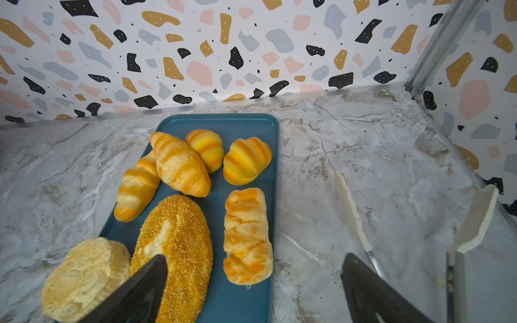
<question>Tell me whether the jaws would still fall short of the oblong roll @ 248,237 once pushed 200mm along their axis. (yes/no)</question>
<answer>no</answer>
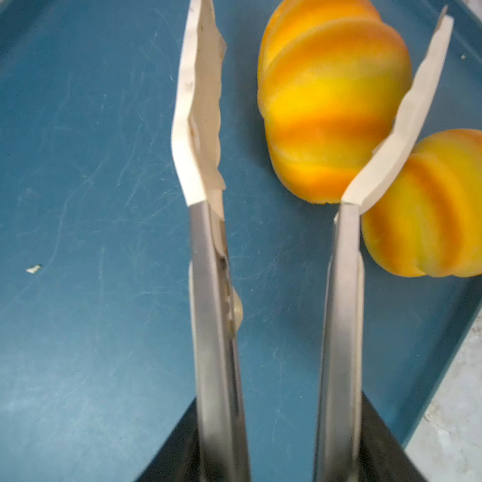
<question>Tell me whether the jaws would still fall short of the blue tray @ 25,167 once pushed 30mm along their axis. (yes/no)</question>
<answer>yes</answer>
